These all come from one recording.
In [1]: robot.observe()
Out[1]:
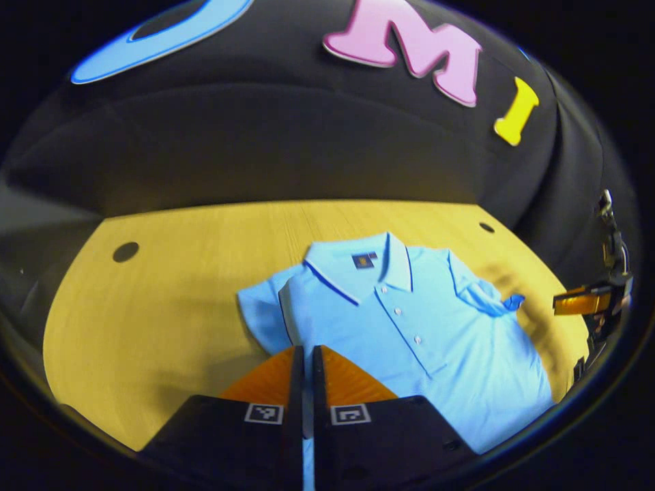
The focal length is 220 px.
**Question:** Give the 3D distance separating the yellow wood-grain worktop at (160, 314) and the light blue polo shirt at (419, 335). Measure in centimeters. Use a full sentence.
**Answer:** The light blue polo shirt at (419, 335) lies at a distance from the yellow wood-grain worktop at (160, 314) of about 30.4 cm.

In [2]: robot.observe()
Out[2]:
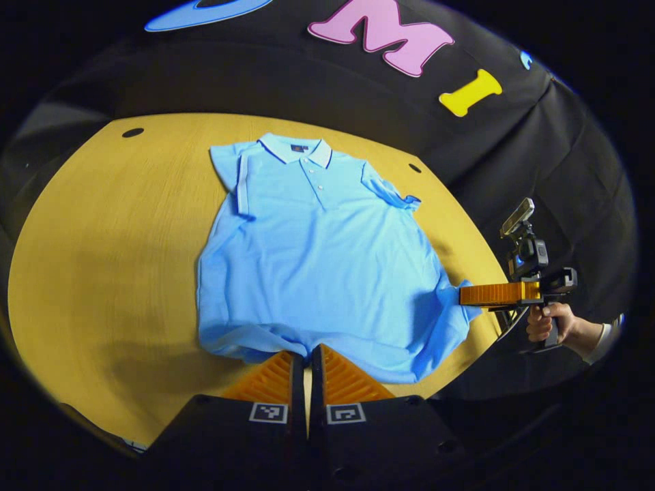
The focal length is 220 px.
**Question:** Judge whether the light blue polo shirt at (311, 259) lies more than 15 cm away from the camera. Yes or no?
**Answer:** yes

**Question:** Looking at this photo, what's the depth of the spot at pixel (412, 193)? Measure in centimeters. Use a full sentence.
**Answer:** In this image, the depth of the spot at pixel (412, 193) is roughly 52.0 cm.

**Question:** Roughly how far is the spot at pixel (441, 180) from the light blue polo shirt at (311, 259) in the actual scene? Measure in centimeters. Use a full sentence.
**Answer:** Measured in 3D, the distance from the spot at pixel (441, 180) to the light blue polo shirt at (311, 259) is 84.3 cm.

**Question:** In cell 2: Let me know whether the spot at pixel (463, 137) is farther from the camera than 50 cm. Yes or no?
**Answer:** yes

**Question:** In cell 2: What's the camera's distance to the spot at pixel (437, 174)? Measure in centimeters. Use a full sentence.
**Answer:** The camera's distance to the spot at pixel (437, 174) comes out to 81.2 cm.

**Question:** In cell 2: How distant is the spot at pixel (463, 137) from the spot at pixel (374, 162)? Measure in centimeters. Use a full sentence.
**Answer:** The actual distance between the spot at pixel (374, 162) and the spot at pixel (463, 137) is close to 47.5 cm.

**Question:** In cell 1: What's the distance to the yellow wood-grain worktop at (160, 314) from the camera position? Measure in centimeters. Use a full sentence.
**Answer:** Measured from the camera, the yellow wood-grain worktop at (160, 314) is 18.5 cm away.

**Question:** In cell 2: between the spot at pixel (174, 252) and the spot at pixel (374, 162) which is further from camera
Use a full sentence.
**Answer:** Of the spot at pixel (174, 252) and the spot at pixel (374, 162), the one sitting further away is the spot at pixel (374, 162).

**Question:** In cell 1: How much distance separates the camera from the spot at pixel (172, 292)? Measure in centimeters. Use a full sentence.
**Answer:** Seen from the camera, the spot at pixel (172, 292) lies at a depth of 21.4 cm.

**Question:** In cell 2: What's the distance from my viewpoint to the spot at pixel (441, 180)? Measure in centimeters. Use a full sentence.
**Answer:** The distance from the camera to the spot at pixel (441, 180) is 82.7 cm.

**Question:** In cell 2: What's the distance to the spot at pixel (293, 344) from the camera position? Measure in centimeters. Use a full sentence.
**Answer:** Measured from the camera, the spot at pixel (293, 344) is 13.1 cm away.

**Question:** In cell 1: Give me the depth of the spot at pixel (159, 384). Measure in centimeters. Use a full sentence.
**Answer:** The z-distance from the camera to the spot at pixel (159, 384) is 11.8 cm.

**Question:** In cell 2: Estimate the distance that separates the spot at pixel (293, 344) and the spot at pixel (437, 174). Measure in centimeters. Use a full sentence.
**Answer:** The segment joining the spot at pixel (293, 344) and the spot at pixel (437, 174) has a length of 94.4 cm.

